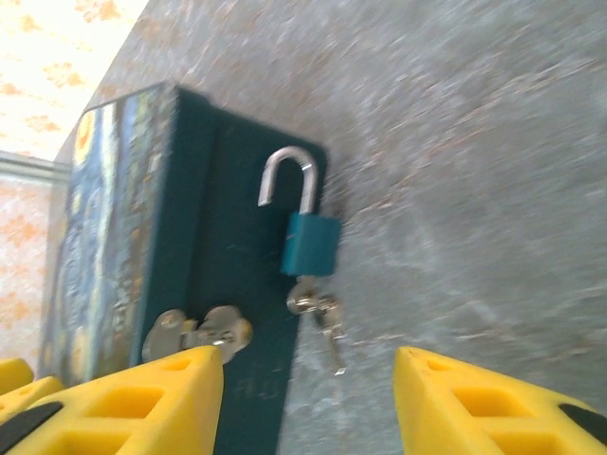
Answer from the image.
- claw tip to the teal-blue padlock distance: 6 cm.
